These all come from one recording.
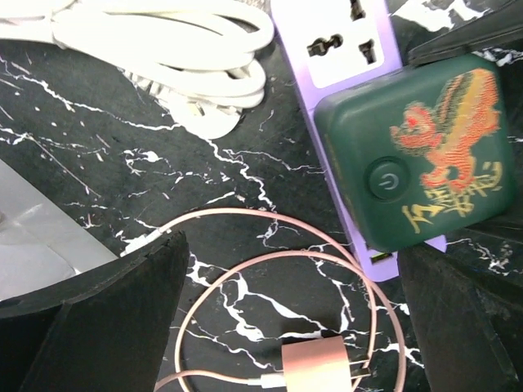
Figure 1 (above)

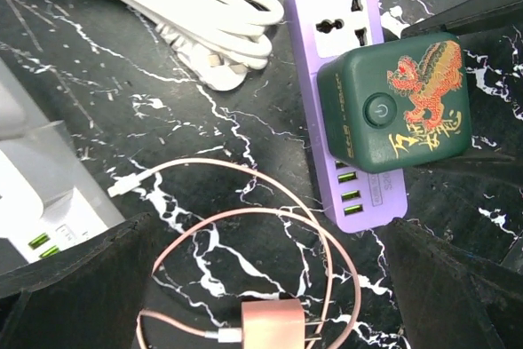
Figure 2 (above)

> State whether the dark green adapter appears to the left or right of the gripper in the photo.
Right
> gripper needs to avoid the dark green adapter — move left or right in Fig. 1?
Left
